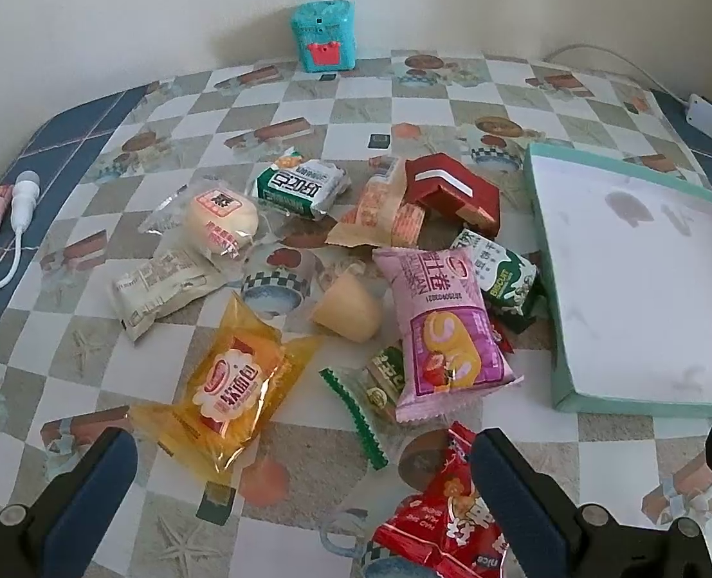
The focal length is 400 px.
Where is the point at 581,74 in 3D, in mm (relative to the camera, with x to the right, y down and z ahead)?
(345, -319, 455)

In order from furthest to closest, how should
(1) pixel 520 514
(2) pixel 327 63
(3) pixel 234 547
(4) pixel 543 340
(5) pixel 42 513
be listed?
(2) pixel 327 63, (4) pixel 543 340, (3) pixel 234 547, (1) pixel 520 514, (5) pixel 42 513

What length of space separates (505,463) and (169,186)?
39.0 cm

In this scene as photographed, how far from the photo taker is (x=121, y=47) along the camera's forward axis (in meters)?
0.486

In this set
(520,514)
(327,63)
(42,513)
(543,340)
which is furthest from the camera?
(327,63)

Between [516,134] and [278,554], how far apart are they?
0.423 m

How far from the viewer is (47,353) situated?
0.261 metres

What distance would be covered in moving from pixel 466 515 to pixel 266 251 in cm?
23.3

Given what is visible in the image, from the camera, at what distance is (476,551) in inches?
5.75

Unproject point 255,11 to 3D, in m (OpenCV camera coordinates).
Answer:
(-0.130, -0.411, 0.463)

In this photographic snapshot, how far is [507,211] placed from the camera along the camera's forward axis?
31.2cm

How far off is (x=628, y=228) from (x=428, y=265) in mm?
227

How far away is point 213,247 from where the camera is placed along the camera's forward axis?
0.263 metres

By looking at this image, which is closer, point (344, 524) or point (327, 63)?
point (344, 524)

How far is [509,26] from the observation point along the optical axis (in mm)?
452

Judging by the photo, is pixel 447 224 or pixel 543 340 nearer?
pixel 543 340

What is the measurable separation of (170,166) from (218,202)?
161 millimetres

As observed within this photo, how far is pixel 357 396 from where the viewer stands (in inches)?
9.12

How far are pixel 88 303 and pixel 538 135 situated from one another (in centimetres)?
47.5

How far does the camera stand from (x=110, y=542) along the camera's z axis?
6.93 inches

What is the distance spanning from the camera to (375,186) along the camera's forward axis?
0.944 ft

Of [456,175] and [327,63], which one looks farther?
[327,63]

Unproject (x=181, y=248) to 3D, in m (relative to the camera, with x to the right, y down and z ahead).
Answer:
(-0.138, -0.034, 0.293)
